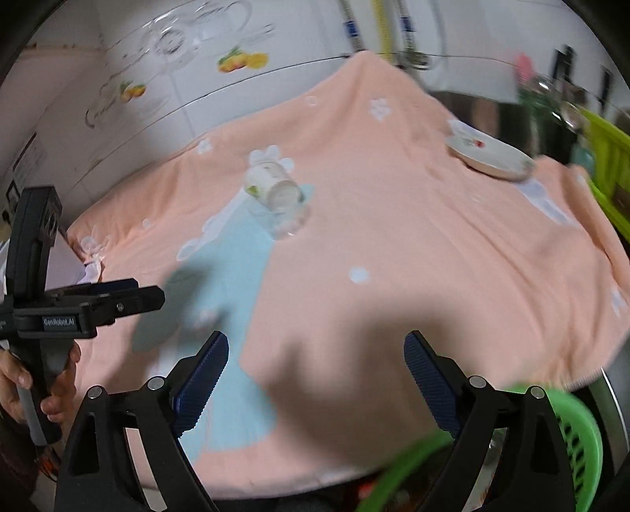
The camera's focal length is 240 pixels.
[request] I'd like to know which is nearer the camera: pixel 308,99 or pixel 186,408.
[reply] pixel 186,408
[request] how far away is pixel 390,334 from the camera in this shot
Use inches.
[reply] 7.1 inches
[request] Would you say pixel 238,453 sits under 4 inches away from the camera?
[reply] no
